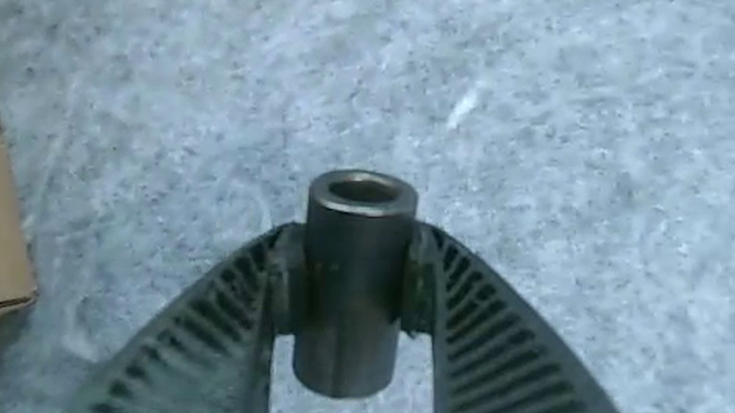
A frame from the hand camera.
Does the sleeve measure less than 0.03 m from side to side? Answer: Yes.
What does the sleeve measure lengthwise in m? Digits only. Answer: 0.039
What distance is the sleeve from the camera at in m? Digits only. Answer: 0.117
